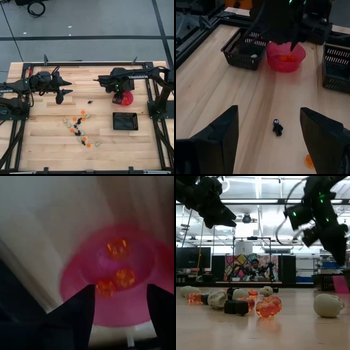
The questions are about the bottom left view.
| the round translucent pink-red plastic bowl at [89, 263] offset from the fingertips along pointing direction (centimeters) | 7.2 |
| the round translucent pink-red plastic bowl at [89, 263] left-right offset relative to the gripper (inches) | 1.1 left |
